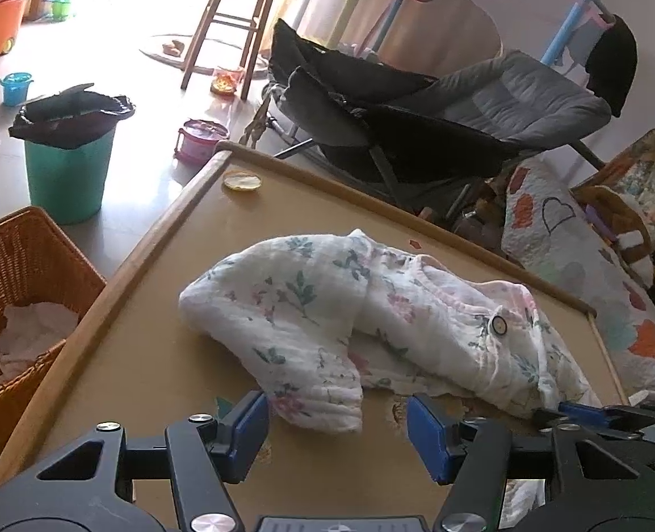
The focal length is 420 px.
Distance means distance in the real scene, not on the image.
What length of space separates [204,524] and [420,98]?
126.5 centimetres

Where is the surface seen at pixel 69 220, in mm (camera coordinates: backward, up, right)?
(-860, 117, -600)

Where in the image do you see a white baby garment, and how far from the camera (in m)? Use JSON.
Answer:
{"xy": [341, 327], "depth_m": 0.251}

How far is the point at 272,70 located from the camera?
986 mm

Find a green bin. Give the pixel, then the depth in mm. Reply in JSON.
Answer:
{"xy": [68, 162], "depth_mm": 751}

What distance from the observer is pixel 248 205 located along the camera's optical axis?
1.170 ft

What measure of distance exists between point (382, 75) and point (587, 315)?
922 millimetres

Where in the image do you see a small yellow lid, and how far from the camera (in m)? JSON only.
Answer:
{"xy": [243, 182], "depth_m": 0.373}

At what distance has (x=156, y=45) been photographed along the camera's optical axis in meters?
2.001

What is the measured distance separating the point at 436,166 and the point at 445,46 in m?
2.106

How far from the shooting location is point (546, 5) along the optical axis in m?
1.128

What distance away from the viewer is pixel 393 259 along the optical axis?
1.201 ft

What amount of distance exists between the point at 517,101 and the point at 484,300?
0.951m

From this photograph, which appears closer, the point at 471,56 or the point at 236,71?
the point at 236,71

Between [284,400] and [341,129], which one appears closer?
[284,400]

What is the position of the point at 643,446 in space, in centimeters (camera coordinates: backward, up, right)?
(-14.5, -8.1, 14.8)

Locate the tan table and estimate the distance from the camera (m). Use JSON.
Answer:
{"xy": [165, 315], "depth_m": 0.237}

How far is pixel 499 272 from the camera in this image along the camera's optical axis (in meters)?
0.453

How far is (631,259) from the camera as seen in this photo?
3.379 ft

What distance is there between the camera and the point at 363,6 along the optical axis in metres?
1.328

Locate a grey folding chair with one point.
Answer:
(437, 117)

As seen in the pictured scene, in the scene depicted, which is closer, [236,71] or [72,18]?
[236,71]
